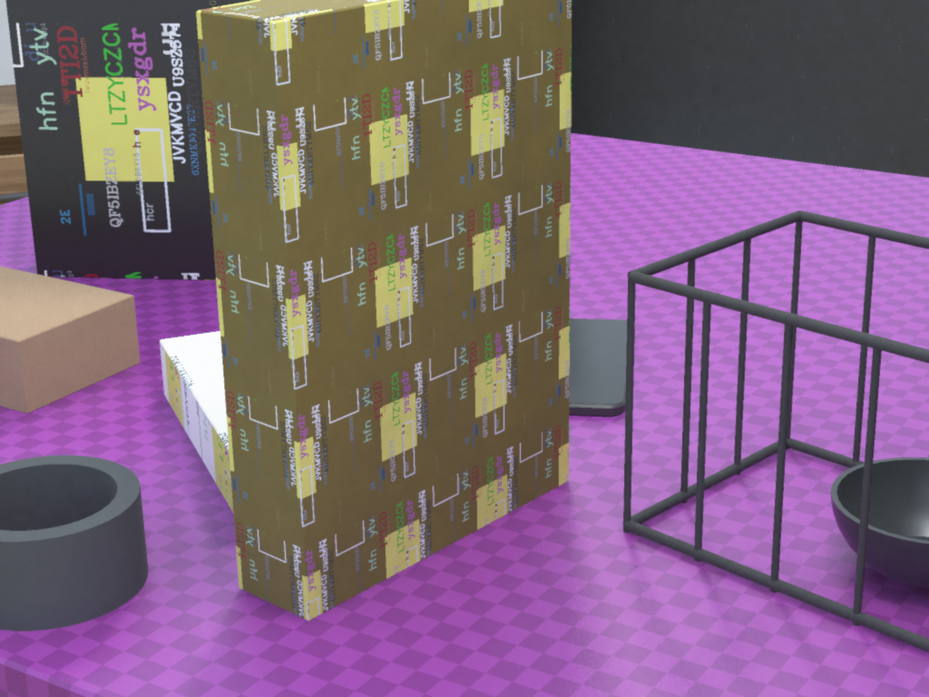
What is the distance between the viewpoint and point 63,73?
48.84 inches

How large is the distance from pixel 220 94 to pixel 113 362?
0.411 metres

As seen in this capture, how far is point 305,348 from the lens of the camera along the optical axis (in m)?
0.746

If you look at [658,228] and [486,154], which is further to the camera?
[658,228]

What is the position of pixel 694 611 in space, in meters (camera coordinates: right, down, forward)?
(0.111, 0.127, 0.794)

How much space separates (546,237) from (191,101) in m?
0.465

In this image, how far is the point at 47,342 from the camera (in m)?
1.042

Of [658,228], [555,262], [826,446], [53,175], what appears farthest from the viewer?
[658,228]

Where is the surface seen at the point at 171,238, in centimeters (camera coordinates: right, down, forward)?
(-22.9, -8.6, 127.7)

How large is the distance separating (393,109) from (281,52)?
0.076 m

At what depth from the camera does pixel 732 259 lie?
131.5 centimetres

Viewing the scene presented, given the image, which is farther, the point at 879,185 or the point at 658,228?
the point at 879,185

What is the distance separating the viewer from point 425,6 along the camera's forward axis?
75.6 cm

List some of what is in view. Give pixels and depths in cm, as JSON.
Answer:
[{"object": "box", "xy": [386, 277], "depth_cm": 77.8}]

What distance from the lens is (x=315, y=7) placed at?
0.721 m

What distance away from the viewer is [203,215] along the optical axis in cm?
126.8

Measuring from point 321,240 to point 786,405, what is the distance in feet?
0.760

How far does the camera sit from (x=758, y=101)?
2728 mm
